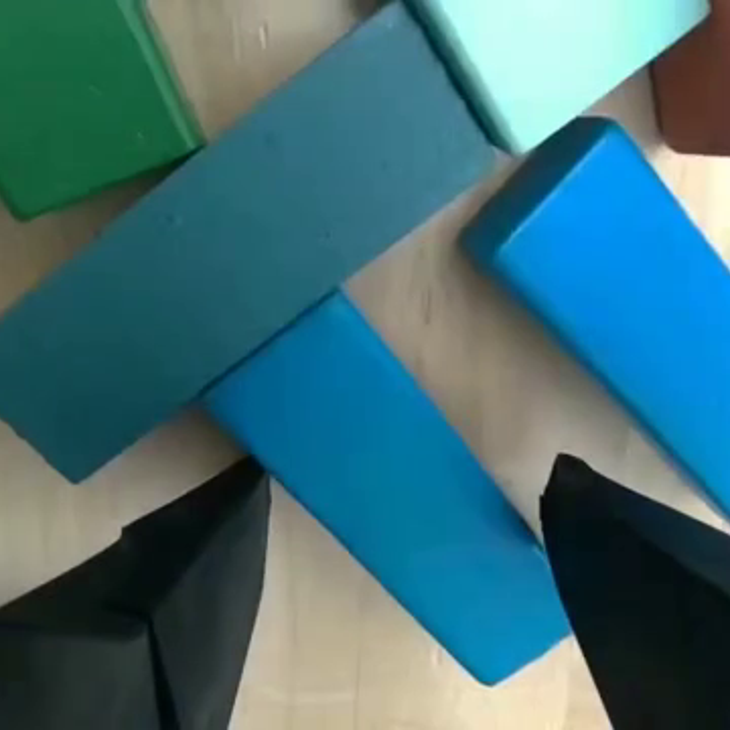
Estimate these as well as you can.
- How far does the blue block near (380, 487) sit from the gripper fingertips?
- About 13 millimetres from the blue block near (380, 487).
